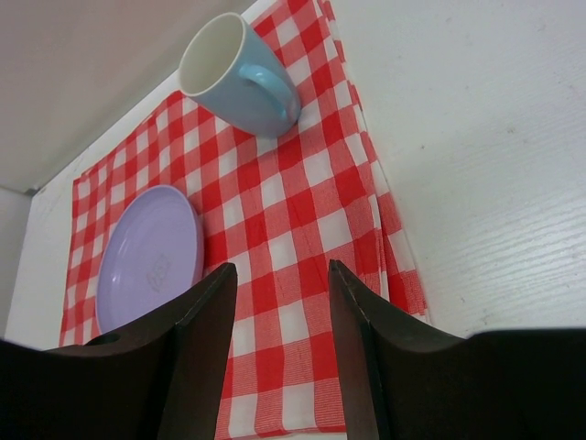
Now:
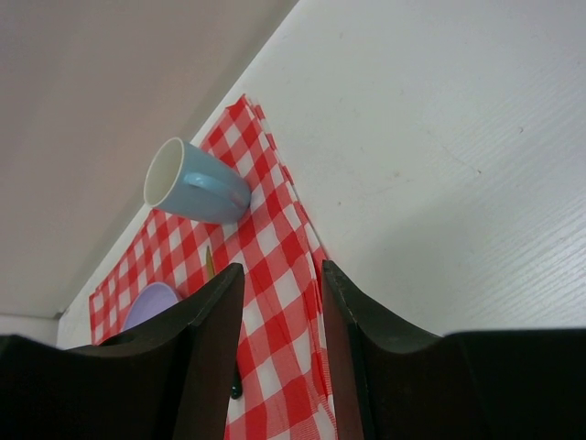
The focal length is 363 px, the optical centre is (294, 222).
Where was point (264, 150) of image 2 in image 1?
[329, 60]
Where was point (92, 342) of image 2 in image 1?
[73, 232]
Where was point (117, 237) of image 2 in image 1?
[114, 122]
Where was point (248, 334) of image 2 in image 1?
[274, 269]
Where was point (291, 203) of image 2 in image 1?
[357, 133]
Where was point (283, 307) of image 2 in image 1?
[325, 250]
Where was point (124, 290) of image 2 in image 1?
[119, 183]
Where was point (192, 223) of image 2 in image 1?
[218, 126]
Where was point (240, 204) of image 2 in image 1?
[290, 117]
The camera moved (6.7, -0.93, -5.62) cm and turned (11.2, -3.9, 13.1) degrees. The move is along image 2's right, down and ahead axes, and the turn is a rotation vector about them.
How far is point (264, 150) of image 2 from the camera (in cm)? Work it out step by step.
In image 1: (329, 60)
Lens distortion: small
With the camera's turn undone = (329, 60) rotated by (-11.2, 3.9, -13.1) degrees = (323, 132)
Shift in x = 323 - 264 = 59 px
Pixels from centre = 323 - 294 = 29 px
Depth = (focal length · move right - pixels from centre · move ahead) / shift = (363 · 6.7 - 29 · (-5.62)) / 59 = (2432.1 - (-162.98)) / 59 = 2595.08 / 59 = 44.0 cm
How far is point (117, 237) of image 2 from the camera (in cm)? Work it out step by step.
In image 1: (114, 122)
Lens distortion: small
With the camera's turn undone = (114, 122) rotated by (-11.2, 3.9, -13.1) degrees = (138, 235)
Shift in x = 138 - 117 = 21 px
Pixels from centre = 138 - 294 = -156 px
Depth = (focal length · move right - pixels from centre · move ahead) / shift = (363 · 6.7 - (-156) · (-5.62)) / 21 = (2432.1 - 876.72) / 21 = 1555.38 / 21 = 74.1 cm
